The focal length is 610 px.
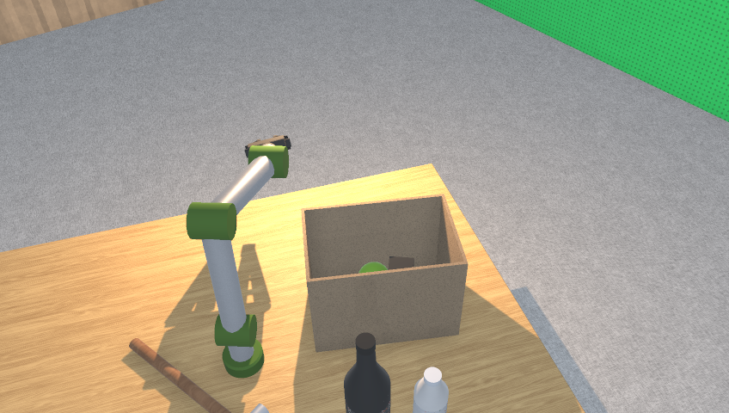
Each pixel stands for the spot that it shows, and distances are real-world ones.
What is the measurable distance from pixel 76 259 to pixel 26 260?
0.404 ft

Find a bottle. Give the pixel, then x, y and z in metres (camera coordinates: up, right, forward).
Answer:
(367, 380), at (-0.270, 0.005, 0.940)

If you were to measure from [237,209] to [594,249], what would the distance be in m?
1.723

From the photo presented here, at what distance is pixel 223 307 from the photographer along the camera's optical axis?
43.07 inches

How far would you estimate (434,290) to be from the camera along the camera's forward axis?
3.814 feet

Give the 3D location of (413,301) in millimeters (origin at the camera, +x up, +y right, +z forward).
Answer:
(-184, 94, 1177)

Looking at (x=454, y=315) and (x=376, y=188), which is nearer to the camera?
(x=454, y=315)

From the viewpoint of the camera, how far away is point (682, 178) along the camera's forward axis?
264.5 centimetres

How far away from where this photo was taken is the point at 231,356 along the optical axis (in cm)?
119.5

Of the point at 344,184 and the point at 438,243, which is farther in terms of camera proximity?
the point at 344,184

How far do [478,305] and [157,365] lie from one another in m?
0.679

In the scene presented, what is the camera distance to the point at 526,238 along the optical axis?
7.862ft

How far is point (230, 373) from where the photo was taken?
3.947ft

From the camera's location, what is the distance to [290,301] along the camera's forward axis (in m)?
1.348

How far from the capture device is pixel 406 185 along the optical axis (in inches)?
64.33

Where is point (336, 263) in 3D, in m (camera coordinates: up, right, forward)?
(-0.128, -0.063, 1.362)

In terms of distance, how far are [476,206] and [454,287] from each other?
1.421 m
